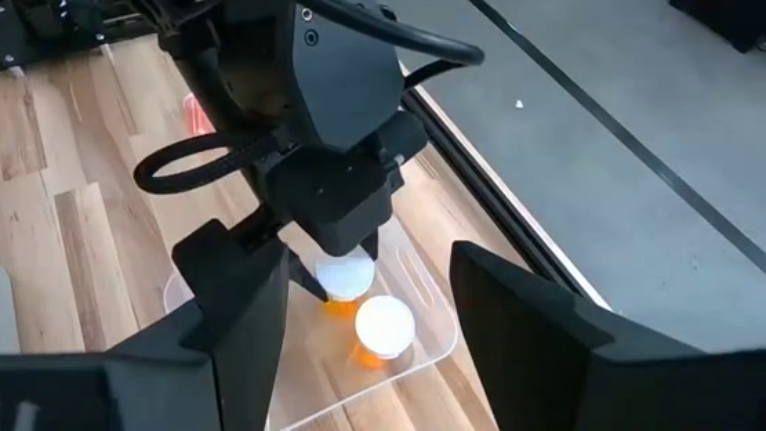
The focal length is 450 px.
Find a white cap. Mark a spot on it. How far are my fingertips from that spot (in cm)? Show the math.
Where the fingertips would meet: at (378, 257), depth ≈ 10.9 cm
White cap: at (384, 319), depth ≈ 34.3 cm
Ahead = object depth - fingertip depth = 34.3 - 10.9 = 23.4 cm
Right of the fingertips ≈ 2.7 cm
Down from the fingertips ≈ 8.8 cm
Distance = √(ahead² + right² + down²) = √(23.4² + 2.7² + 8.8²) = 25.1 cm
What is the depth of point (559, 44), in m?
2.137
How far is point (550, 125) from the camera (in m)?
1.827
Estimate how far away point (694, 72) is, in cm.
209.6
